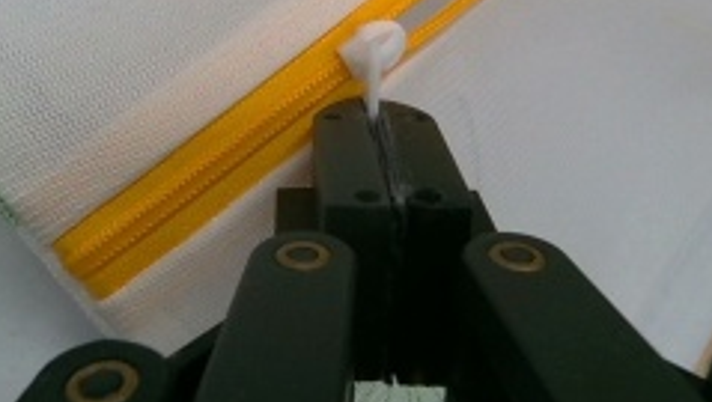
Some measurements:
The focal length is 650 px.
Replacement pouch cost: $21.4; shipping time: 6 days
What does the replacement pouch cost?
The replacement pouch costs $21.4.
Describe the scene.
A black robotic gripper holds a small white pull tab attached to a yellow-orange zipper. The zipper runs diagonally across white, mesh-like fabric. Brass-coloured rings are visible at the gripper's joints.
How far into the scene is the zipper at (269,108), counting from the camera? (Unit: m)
0.115 meters
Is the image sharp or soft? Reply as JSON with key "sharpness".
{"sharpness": "soft"}
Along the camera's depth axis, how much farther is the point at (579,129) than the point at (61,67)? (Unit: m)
0.079 meters
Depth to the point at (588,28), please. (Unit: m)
0.181 meters
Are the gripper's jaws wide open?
No, they're nearly closed.
